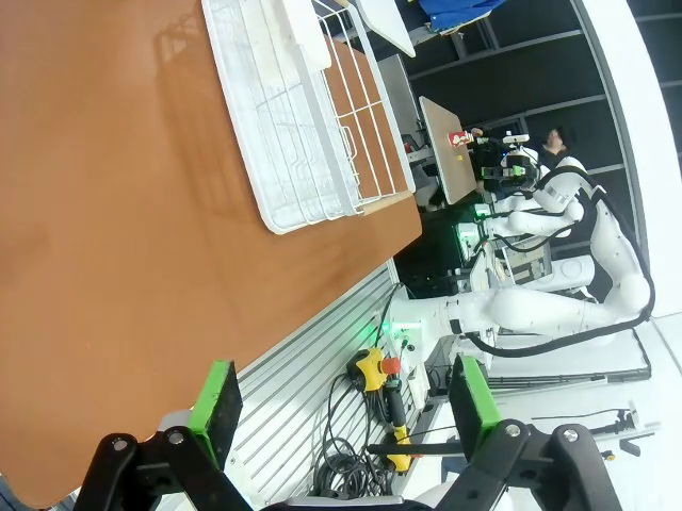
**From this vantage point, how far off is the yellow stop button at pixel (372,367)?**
Around 32.7 in.

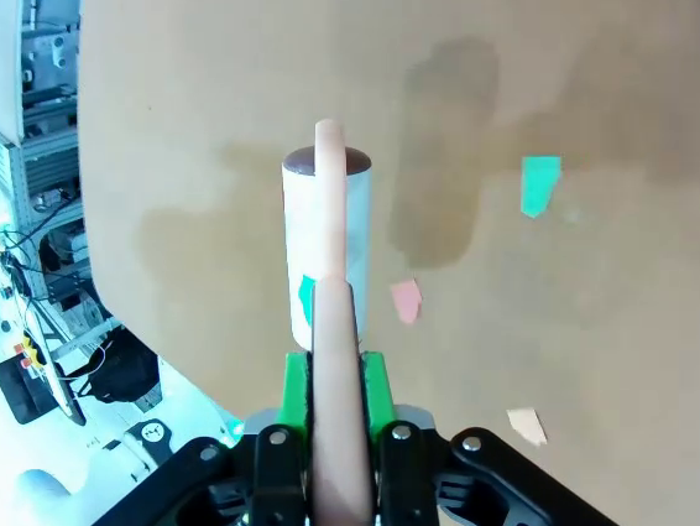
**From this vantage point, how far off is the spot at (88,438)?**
Around 101.3 in.

